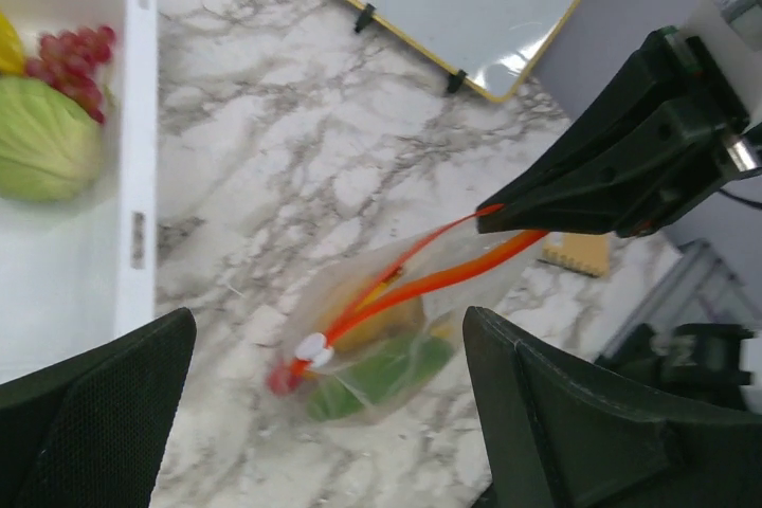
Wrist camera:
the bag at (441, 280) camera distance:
10.9 inches.
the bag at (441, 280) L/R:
Right.
